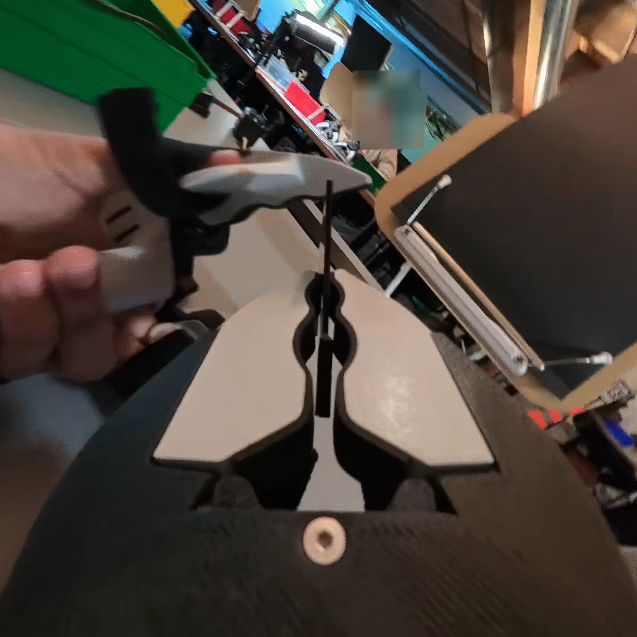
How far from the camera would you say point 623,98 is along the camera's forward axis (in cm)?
45.6

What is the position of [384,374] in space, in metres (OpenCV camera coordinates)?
(0.016, 0.013, 0.085)

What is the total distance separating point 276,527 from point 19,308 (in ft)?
0.385

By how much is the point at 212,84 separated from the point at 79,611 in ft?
3.431

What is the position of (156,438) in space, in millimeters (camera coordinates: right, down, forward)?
(-31, 22, 71)

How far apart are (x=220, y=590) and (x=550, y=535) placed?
0.049 meters

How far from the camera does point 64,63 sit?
1.074ft

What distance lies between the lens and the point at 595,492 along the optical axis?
3.908 metres

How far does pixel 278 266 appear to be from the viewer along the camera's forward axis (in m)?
0.452

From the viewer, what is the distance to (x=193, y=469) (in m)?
0.066

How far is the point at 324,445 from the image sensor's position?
0.295 m

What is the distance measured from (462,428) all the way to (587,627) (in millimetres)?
32

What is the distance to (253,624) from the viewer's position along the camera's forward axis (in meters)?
0.046

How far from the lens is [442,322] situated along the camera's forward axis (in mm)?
3769

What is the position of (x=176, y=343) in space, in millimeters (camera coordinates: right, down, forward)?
(-69, 11, 177)

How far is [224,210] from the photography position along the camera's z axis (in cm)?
16.1
